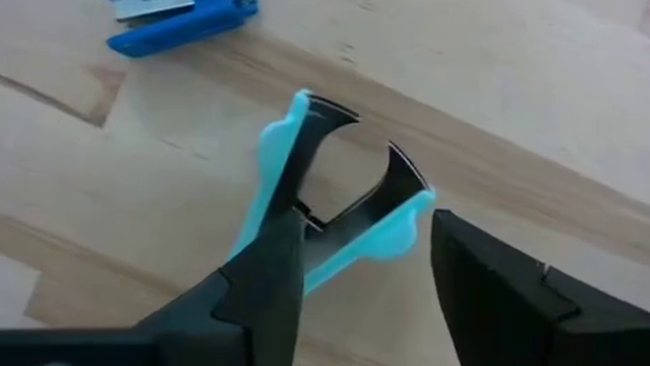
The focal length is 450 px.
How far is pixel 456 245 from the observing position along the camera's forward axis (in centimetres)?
8.8

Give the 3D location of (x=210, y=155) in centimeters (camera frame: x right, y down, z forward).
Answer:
(-3.1, -0.8, 12.4)

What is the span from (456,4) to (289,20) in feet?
0.151

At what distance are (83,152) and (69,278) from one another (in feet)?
0.114

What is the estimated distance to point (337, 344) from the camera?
12.5 cm

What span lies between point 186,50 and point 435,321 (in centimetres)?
10.1

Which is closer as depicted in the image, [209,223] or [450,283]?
[450,283]

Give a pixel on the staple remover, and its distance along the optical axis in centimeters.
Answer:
(365,242), 10.1 centimeters

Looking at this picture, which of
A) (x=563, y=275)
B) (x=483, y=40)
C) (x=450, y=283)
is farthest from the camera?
(x=483, y=40)

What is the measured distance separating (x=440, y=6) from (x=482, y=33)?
0.014m

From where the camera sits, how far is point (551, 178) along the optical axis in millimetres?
121

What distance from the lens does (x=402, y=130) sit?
122 millimetres

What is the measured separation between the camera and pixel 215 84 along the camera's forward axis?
0.123m

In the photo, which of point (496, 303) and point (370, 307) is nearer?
point (496, 303)

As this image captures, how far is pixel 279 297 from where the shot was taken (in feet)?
0.249

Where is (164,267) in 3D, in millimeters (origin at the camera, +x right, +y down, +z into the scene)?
(-44, 23, 125)

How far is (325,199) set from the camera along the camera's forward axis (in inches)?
4.84

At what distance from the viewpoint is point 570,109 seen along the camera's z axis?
12.0 centimetres
